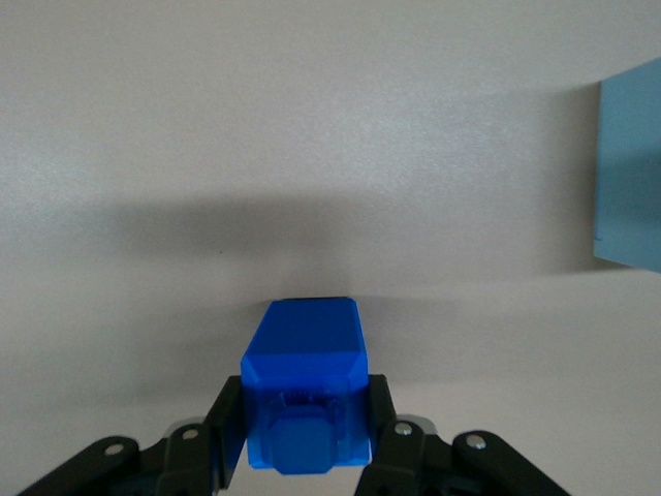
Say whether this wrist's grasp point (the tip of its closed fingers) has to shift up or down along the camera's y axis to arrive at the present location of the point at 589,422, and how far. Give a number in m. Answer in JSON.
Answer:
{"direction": "down", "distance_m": 0.047}

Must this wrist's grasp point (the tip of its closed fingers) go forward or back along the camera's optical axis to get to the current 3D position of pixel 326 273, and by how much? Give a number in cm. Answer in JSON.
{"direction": "forward", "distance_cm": 5.8}

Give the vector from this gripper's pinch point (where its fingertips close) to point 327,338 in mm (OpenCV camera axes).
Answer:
(7, -17, 5)

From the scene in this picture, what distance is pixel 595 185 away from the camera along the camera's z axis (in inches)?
8.14

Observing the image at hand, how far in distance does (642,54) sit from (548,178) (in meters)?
0.075

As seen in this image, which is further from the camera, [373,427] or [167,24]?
[167,24]

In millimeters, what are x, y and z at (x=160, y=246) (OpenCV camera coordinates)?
(-92, -1, 209)

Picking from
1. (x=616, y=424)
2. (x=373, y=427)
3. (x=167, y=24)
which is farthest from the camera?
(x=616, y=424)

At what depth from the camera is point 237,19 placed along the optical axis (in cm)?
19.3

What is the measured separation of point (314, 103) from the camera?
20.0 centimetres

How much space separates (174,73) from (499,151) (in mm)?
169

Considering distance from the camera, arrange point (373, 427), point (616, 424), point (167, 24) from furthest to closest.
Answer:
point (616, 424) → point (167, 24) → point (373, 427)

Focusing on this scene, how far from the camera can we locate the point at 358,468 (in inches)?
9.11

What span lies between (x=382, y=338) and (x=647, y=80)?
16.9 centimetres

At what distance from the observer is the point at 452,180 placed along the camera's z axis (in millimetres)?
207

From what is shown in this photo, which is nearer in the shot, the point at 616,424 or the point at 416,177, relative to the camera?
the point at 416,177

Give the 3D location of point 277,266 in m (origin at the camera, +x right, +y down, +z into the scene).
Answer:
(-0.031, 0.009, 0.212)

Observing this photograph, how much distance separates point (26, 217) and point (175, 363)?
10.9 cm

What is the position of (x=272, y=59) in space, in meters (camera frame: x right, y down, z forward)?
(-0.031, -0.094, 0.196)

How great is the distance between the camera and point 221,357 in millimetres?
219

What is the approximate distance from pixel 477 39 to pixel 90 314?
0.248 m

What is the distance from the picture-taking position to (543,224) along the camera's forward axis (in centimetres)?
21.0

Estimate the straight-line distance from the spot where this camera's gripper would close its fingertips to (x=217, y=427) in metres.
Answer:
0.048

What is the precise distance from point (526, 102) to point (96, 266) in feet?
0.785

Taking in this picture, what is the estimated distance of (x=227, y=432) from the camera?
0.120 metres

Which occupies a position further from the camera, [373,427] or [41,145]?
[41,145]

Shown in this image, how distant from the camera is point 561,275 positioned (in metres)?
0.215
